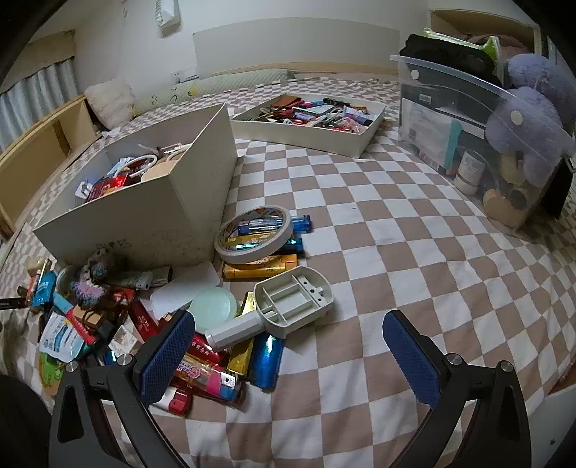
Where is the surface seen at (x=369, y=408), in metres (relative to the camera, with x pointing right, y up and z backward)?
(0.059, -0.119, -0.125)

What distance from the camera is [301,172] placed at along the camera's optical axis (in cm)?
33.7

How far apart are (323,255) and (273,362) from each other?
0.118 m

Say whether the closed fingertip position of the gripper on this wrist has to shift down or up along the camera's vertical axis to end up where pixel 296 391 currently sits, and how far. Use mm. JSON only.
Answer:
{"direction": "down", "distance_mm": 71}

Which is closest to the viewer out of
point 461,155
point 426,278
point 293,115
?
point 426,278

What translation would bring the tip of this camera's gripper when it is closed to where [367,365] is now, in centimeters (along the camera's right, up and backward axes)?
(5.9, -5.5, -1.9)

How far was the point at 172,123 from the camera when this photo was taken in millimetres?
323

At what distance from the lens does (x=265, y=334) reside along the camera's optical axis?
16.8cm

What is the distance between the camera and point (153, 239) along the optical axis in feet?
0.651

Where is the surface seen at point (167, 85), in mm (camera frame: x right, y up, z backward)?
(-702, 930, -876)

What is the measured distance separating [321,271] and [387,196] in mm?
157

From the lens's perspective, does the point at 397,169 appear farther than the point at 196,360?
Yes

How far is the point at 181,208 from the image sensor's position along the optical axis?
17.5cm

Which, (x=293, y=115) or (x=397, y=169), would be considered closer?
(x=397, y=169)

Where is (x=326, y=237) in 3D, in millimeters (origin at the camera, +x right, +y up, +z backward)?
(40, 12, -243)

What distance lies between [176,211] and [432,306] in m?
0.249

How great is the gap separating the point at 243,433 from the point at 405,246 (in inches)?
9.43

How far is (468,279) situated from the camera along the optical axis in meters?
0.183

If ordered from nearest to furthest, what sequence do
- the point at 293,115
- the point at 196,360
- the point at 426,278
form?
the point at 196,360
the point at 426,278
the point at 293,115

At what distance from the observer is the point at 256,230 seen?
0.248m

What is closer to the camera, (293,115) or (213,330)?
(213,330)

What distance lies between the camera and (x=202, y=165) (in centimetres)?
21.8

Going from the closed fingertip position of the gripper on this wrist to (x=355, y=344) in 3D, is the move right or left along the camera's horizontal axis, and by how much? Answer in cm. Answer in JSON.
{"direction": "right", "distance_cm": 5.1}

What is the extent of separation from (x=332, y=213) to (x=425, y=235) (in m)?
0.120

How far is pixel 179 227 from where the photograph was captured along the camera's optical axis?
7.49 inches

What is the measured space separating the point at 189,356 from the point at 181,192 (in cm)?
13.8

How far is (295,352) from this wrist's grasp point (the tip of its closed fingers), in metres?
0.057
